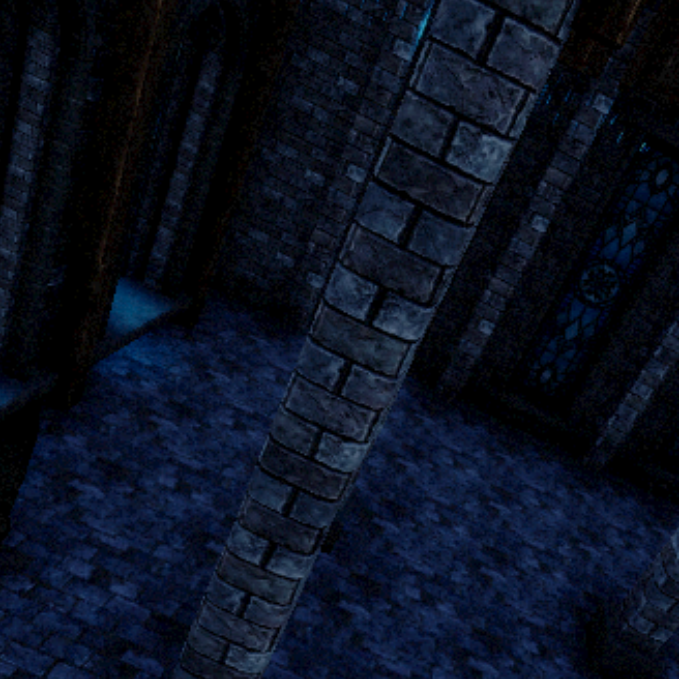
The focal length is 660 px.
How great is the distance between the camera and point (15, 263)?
6.79 meters

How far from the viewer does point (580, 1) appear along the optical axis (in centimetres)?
256

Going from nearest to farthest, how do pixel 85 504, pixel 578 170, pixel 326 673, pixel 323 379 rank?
pixel 323 379 < pixel 326 673 < pixel 85 504 < pixel 578 170

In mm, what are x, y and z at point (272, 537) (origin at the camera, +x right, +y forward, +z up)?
(-350, 3737, -1103)

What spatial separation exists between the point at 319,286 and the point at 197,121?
3607mm

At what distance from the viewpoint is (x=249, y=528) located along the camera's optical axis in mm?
3763

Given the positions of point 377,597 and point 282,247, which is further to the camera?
point 282,247

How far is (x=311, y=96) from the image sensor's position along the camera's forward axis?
1073 centimetres

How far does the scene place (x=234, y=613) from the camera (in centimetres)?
399

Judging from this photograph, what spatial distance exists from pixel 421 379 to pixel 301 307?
2486mm

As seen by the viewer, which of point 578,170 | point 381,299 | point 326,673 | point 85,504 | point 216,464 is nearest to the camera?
point 381,299

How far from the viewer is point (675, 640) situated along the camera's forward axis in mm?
8019

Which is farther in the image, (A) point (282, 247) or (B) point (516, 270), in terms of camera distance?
(A) point (282, 247)

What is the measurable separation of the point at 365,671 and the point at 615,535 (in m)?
5.44

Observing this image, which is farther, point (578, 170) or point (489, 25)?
point (578, 170)

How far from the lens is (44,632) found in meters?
5.72

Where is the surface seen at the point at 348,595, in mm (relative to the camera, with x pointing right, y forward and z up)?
(127, 7019, -2740)

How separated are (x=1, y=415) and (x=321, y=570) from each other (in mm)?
3504

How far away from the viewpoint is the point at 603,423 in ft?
36.7

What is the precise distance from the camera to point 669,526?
34.7 ft

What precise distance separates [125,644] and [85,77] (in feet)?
15.5

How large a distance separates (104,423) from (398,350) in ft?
19.4

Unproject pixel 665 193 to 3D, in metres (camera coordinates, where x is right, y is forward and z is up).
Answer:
(5.21, 9.98, 2.34)
